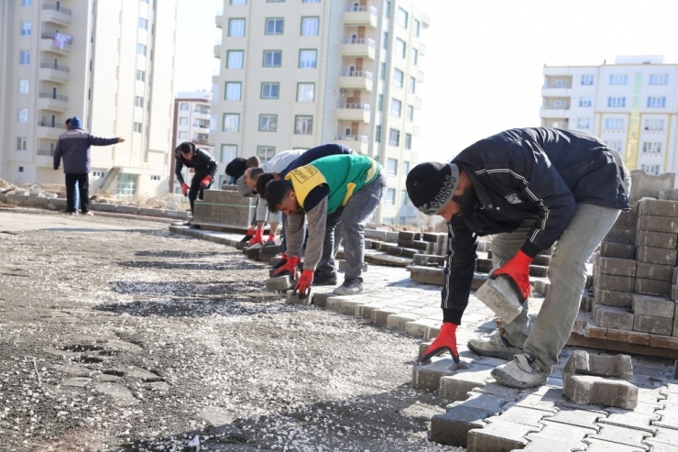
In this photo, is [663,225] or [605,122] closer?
[663,225]

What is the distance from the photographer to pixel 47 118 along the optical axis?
47.2m

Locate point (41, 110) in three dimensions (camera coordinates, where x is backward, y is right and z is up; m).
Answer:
(-46.84, -20.83, 8.09)

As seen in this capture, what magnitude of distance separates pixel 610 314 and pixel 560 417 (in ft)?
5.82

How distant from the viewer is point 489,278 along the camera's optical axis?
3555mm

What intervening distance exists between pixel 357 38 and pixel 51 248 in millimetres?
39844

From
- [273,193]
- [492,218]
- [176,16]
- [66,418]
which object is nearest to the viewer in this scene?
[66,418]

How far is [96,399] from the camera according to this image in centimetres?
319

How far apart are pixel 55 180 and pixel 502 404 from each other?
163ft

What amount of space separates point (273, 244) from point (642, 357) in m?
5.69

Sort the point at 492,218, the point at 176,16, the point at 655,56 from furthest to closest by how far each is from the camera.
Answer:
the point at 655,56 > the point at 176,16 > the point at 492,218

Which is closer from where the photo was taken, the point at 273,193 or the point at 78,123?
the point at 273,193

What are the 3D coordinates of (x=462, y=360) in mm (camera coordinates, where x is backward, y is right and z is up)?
(-4062, 749, -818)

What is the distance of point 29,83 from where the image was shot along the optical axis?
1837 inches

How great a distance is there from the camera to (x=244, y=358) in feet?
13.7

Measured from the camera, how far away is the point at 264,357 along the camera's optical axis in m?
4.27

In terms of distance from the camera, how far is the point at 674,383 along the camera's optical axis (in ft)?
13.2

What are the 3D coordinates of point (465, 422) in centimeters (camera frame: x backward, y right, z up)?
(-297, 56, -87)

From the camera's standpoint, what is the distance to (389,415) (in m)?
3.42

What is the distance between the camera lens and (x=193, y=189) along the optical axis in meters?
13.1

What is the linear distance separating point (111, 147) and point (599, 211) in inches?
1890

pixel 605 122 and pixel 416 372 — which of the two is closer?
pixel 416 372

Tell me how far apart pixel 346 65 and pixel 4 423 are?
1762 inches
